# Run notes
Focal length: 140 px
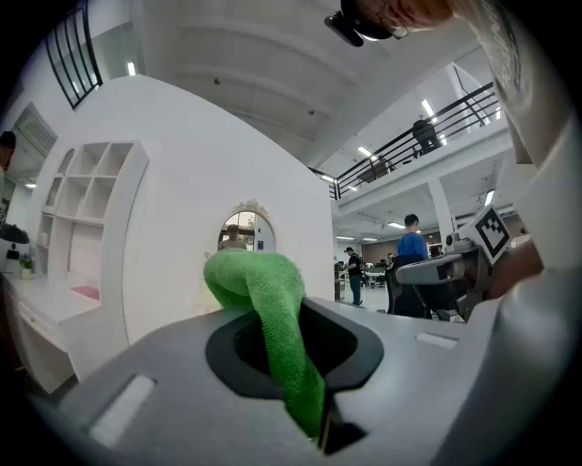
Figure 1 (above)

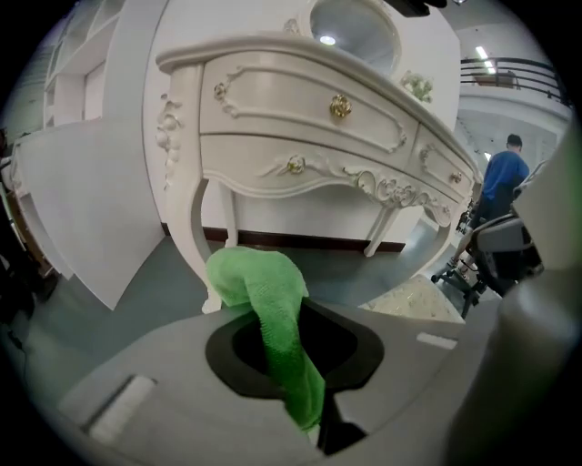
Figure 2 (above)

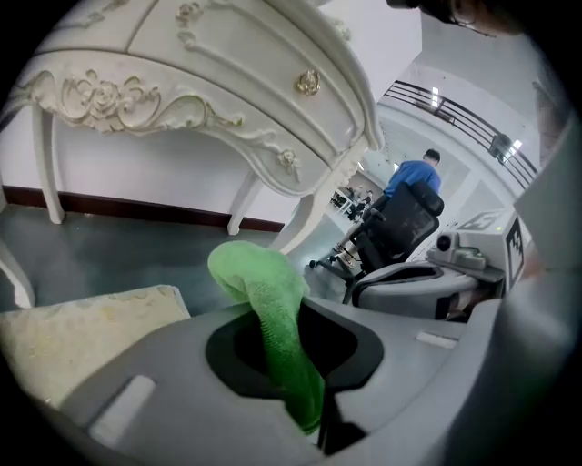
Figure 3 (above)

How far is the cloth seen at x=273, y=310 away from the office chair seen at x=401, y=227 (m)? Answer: 1.30
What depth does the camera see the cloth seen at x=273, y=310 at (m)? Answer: 0.07
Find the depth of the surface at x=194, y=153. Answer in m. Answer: 0.46
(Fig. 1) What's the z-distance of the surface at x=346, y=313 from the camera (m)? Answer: 0.07
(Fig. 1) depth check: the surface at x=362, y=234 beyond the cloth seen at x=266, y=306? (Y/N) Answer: Y.
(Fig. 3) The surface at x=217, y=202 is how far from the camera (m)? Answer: 0.69
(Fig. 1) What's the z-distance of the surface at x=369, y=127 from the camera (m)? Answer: 3.70
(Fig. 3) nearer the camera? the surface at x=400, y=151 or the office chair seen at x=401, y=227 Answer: office chair seen at x=401, y=227
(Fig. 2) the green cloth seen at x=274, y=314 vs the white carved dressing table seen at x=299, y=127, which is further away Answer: white carved dressing table
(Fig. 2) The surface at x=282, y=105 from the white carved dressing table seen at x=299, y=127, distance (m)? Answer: 0.04
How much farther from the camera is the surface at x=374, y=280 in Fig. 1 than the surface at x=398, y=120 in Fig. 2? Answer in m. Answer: 5.68
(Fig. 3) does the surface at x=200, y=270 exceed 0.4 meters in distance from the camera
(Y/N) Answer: Y.
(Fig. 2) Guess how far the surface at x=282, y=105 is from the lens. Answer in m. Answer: 0.15
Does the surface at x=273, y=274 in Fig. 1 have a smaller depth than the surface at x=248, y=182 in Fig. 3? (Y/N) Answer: Y.
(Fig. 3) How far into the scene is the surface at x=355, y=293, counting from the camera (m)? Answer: 0.10
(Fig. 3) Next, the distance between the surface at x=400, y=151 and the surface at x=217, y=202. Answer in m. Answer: 4.89
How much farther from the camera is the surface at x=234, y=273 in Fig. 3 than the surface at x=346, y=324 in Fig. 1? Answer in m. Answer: 0.03
